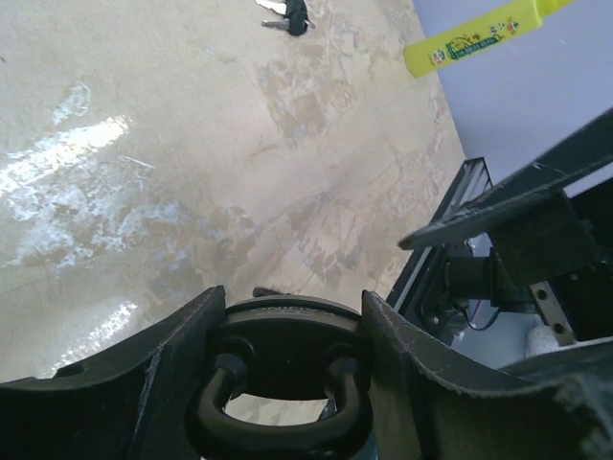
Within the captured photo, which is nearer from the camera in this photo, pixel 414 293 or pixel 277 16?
pixel 277 16

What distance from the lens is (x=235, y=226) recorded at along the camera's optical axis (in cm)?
30.6

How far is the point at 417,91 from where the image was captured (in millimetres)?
562

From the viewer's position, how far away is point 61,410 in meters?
0.048

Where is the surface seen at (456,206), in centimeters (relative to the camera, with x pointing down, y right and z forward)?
(-4.5, 24.3, 62.9)

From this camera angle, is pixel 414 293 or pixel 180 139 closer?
pixel 180 139

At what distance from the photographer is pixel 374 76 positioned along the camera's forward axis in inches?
18.83

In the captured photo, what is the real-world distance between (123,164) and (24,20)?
0.092 meters

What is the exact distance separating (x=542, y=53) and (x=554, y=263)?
1.721 feet

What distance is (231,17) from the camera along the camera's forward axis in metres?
0.319

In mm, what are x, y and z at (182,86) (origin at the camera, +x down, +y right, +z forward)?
(-110, -98, 280)

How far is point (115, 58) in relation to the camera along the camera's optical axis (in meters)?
0.246

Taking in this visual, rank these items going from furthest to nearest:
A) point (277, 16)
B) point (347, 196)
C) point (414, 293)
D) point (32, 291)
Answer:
point (414, 293), point (347, 196), point (277, 16), point (32, 291)

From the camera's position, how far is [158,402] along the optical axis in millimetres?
79

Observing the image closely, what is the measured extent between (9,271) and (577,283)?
11.89 inches

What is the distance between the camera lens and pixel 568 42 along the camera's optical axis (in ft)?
1.787

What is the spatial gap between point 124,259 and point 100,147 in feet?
0.240
